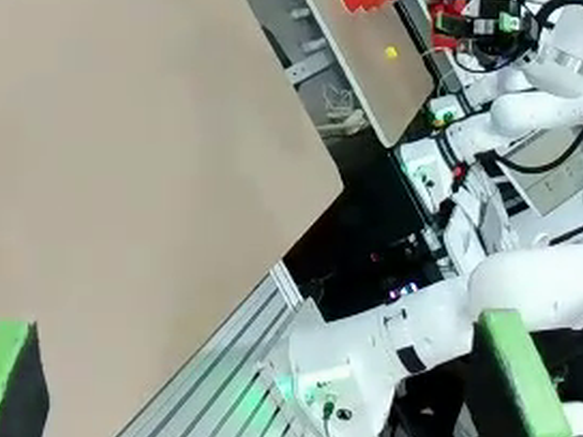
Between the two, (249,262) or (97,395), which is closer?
(97,395)

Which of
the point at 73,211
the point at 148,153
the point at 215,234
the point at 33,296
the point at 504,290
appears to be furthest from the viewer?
the point at 504,290

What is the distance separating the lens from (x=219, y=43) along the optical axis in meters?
1.03

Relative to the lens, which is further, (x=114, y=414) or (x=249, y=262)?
(x=249, y=262)

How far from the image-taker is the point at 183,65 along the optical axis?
910 mm

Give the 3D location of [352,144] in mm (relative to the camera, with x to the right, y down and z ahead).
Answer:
(176, -211, 2226)

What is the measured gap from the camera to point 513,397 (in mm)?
123

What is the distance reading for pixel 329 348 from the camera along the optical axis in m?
1.10

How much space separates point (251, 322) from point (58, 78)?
20.59 inches

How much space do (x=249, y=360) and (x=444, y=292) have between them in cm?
28.1

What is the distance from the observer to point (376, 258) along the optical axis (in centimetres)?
236.2

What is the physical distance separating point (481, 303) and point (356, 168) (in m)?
1.31

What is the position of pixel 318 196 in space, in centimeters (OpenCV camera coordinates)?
(3.9, -3.2, 112.6)

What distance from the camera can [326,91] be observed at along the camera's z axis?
2724mm

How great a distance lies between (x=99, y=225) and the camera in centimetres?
64.7

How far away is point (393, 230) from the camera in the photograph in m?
2.31

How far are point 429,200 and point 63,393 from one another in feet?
6.06

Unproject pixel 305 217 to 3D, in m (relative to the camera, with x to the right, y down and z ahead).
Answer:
(0.019, -0.001, 1.052)

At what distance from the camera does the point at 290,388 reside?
1.08m

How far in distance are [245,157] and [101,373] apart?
441 mm

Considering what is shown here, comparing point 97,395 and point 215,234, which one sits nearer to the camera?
point 97,395

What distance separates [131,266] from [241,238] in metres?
0.21

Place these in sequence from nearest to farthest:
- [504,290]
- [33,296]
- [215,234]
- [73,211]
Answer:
[33,296]
[73,211]
[215,234]
[504,290]
